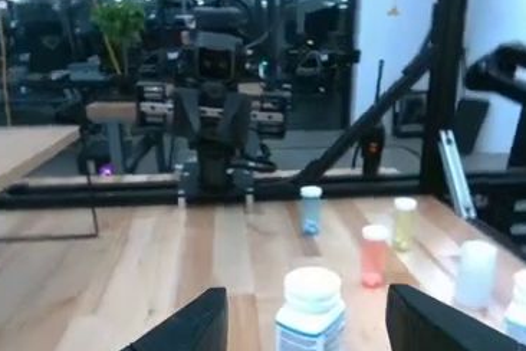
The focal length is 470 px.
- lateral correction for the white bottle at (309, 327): right
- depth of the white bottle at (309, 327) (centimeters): 31.8
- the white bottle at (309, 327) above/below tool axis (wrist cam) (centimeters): down 11.7
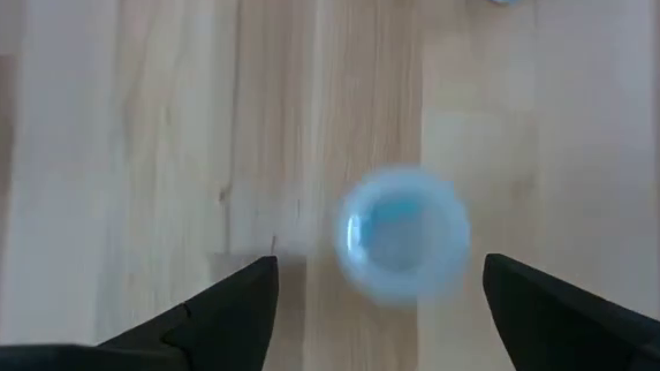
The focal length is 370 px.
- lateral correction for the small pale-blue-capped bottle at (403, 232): right
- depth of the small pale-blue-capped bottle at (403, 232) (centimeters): 14.4
